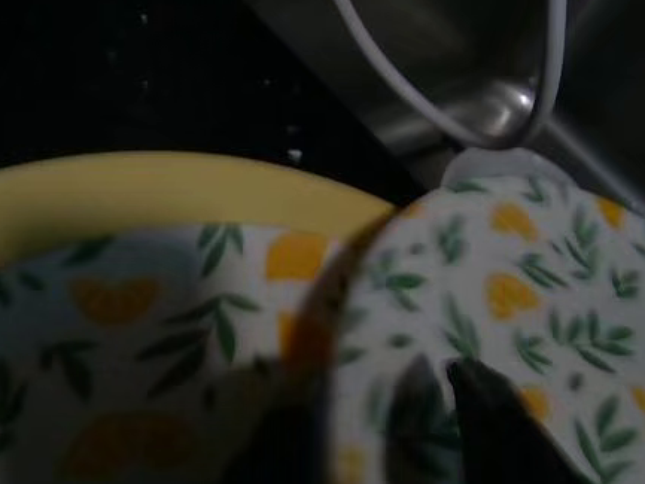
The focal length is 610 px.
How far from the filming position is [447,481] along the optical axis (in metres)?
0.094

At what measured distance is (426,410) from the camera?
0.102 meters

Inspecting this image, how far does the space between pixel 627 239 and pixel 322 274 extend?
0.334ft

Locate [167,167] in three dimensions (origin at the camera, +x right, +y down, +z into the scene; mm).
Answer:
(-35, -17, 138)

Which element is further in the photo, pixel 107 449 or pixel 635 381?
pixel 635 381

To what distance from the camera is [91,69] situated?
7.79 inches

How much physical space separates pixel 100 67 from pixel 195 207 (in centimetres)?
9.6

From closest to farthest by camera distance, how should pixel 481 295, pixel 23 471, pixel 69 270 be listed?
pixel 23 471 < pixel 69 270 < pixel 481 295

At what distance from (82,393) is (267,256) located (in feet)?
0.150

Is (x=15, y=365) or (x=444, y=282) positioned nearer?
(x=15, y=365)

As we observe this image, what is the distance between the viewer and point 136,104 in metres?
0.195

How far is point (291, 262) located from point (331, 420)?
4.2cm

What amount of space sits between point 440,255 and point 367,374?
0.134 ft

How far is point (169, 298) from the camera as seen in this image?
0.369ft

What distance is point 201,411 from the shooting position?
0.327ft

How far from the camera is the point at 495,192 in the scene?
0.510 ft

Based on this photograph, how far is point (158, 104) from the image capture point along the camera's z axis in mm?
199

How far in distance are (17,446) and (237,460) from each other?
0.033 m

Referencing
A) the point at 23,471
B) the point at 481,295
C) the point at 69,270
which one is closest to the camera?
the point at 23,471

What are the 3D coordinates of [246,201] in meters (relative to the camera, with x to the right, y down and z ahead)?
(-0.017, -0.009, 0.135)

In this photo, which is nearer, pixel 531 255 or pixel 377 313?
pixel 377 313

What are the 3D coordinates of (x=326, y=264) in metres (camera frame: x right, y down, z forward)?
(0.001, 0.005, 0.131)

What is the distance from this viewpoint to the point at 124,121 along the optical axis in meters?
0.189
